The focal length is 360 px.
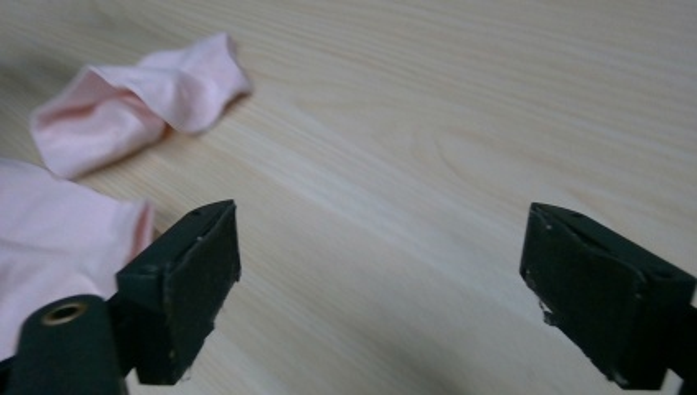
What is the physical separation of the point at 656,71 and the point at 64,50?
16.48 inches

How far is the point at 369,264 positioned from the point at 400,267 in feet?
0.047

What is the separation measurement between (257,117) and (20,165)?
14.7 centimetres

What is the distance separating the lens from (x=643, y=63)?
21.4 centimetres

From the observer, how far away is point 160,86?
207 millimetres

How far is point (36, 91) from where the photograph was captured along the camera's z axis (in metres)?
0.259

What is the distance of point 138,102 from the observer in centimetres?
21.3

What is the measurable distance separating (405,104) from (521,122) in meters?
0.066

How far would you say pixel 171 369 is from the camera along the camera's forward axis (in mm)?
65

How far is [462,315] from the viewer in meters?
0.148

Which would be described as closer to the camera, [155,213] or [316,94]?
[155,213]

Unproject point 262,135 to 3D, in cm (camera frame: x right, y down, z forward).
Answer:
(-5.0, -3.7, 21.2)

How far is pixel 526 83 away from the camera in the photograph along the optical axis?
0.705 ft

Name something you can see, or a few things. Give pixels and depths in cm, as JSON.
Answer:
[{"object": "crumpled sock", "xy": [137, 99], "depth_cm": 21.2}, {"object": "flatter sock", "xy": [58, 229], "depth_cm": 19.0}]

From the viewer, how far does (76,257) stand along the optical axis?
17.9cm

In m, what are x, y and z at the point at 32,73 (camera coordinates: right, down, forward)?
(-0.241, -0.096, 0.271)

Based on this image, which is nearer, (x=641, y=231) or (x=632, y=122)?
(x=641, y=231)

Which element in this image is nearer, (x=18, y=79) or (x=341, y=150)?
(x=341, y=150)
